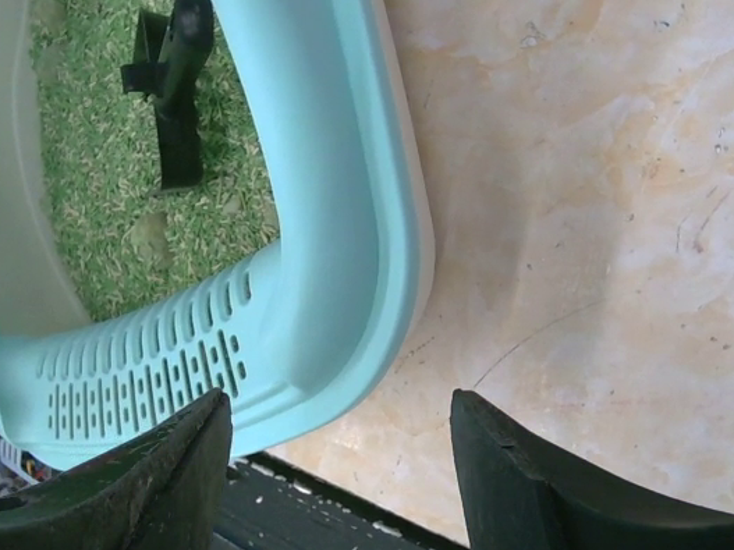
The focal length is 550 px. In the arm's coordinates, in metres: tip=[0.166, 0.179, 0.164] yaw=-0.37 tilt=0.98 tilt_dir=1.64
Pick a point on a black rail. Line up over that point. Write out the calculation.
Black rail: at (372, 529)
Where the gripper would land: (506, 359)
Offset right in the image ~ -0.080 m
Offset up in the image ~ -0.106 m
Image right, in the arm's axes = (cos(yaw), sin(yaw)) = (cos(-0.37), sin(-0.37)) = (0.932, -0.362)
Image up, in the arm's axes = (-sin(yaw), cos(yaw)) = (0.362, 0.932)
Move = offset right * image right + offset up * image up = -0.080 * (0.932, -0.362) + (-0.106) * (0.362, 0.932) = (-0.113, -0.070) m
New position = tip + move = (0.166, 0.179) + (-0.113, -0.070) = (0.053, 0.109) m
Length of the move = sqrt((-0.113)**2 + (-0.070)**2) = 0.133 m
Lined up before the move (within 0.02 m)? 0.133 >= 0.02, so no
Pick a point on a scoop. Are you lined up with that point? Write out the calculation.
Scoop: at (177, 70)
Where the gripper would land: (506, 359)
Offset right in the image ~ -0.109 m
Offset up in the image ~ 0.127 m
Image right, in the arm's axes = (cos(yaw), sin(yaw)) = (cos(-0.37), sin(-0.37)) = (0.932, -0.362)
Image up, in the arm's axes = (-sin(yaw), cos(yaw)) = (0.362, 0.932)
Move = offset right * image right + offset up * image up = -0.109 * (0.932, -0.362) + 0.127 * (0.362, 0.932) = (-0.056, 0.158) m
New position = tip + move = (0.166, 0.179) + (-0.056, 0.158) = (0.110, 0.337) m
Length of the move = sqrt((-0.056)**2 + 0.158**2) = 0.168 m
Lined up (within 0.02 m)? 0.168 >= 0.02, so no
